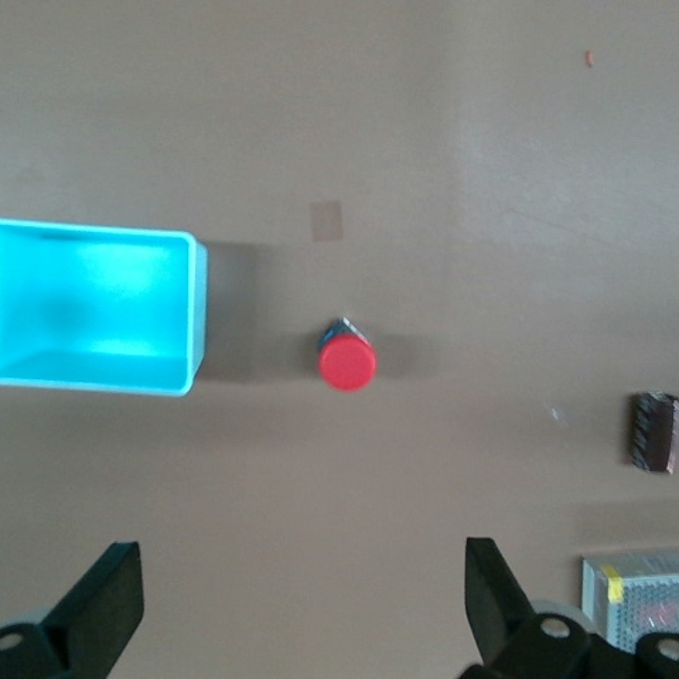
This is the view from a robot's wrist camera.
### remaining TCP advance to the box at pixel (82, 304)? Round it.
27 centimetres

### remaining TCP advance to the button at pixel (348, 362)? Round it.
20 centimetres

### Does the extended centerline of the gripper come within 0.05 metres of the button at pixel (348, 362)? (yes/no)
yes

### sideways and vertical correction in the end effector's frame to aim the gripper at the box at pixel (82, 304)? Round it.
19 centimetres to the left, 7 centimetres up

